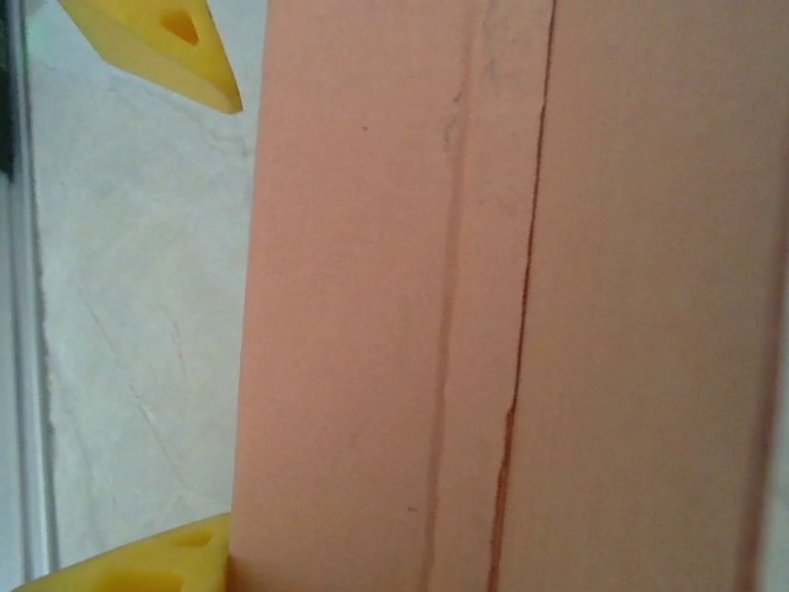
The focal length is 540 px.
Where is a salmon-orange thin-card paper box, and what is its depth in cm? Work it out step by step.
Position in the image: (520, 214)
Edges: (245, 323), (775, 337)
Size in the image = sqrt((775 - 245)^2 + (337 - 323)^2) = 530 px
Physical size ≈ 6.1 cm
Depth = focal length * physical size / size in the image = 540 * 6.1 / 530 = 6.2 cm
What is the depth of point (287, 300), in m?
0.07
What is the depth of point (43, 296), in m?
0.32
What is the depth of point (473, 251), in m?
0.07
